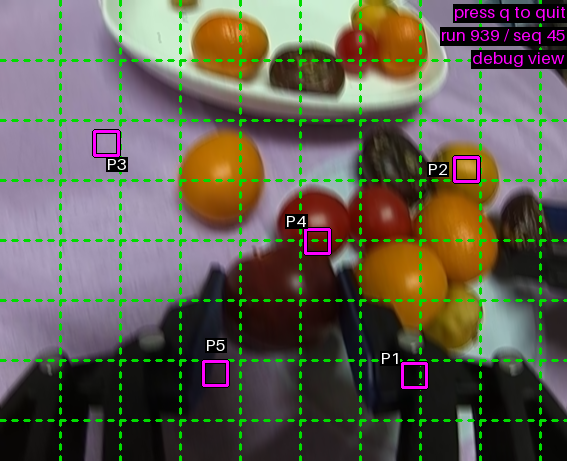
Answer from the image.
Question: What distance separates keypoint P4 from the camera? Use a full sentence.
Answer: In this image, the depth of keypoint P4 is roughly 13.1 centimetres.

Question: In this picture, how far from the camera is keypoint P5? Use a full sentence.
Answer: The estimated depth of keypoint P5 from the camera is 11.6 centimetres.

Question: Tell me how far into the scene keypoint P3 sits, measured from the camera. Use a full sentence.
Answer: The z-distance from the camera to keypoint P3 is 15.2 centimetres.

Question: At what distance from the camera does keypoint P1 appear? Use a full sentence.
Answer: The camera is separated from keypoint P1 by 7.1 centimetres.

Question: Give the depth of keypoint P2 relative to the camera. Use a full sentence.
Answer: In this image, the depth of keypoint P2 is roughly 15.8 centimetres.

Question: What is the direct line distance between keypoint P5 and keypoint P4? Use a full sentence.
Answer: The direct distance between keypoint P5 and keypoint P4 works out to 6.3 centimetres.

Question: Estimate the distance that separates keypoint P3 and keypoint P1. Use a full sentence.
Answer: The distance of keypoint P3 from keypoint P1 is about 16.3 centimetres.

